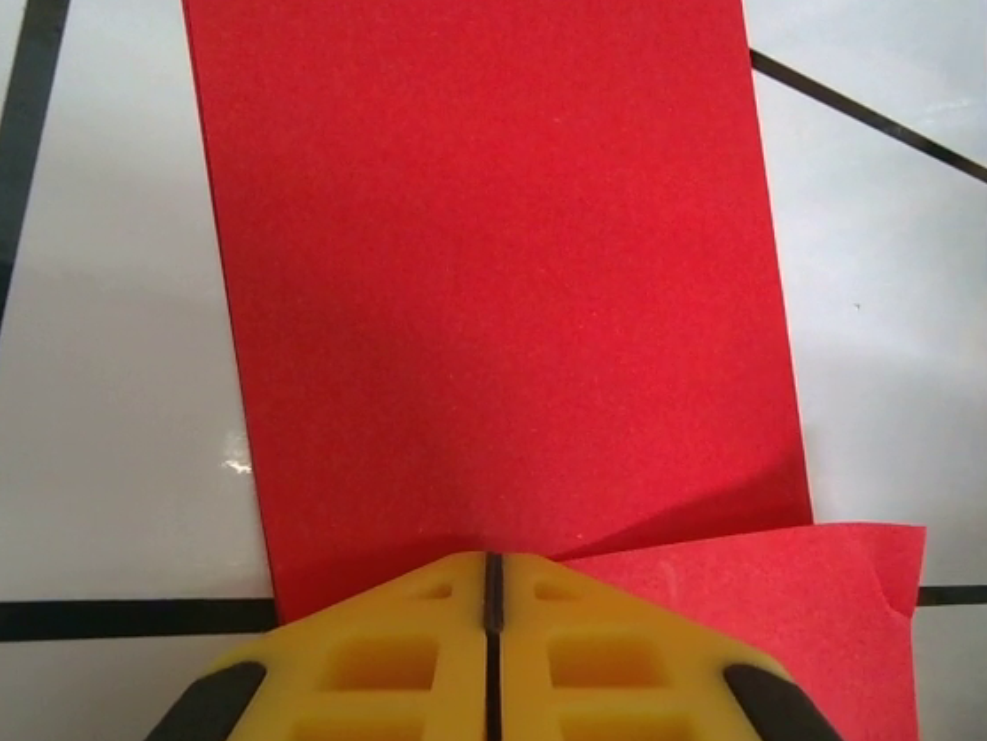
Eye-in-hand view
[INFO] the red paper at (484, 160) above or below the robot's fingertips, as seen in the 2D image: Above
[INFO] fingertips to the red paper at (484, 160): Left: 0.2 centimetres, then up: 4.9 centimetres, then forward: 3.4 centimetres
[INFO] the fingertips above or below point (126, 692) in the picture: Above
